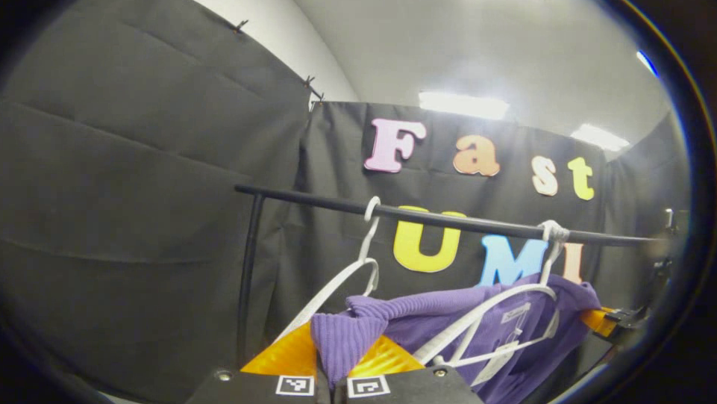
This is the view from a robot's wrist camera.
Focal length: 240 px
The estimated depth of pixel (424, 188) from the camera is 113 cm.
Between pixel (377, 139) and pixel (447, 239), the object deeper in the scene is pixel (377, 139).
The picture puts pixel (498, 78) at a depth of 215 cm.
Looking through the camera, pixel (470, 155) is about 113 cm away.
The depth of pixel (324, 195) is 116 cm.
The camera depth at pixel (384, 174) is 118 cm.
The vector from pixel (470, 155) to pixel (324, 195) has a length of 79 cm.
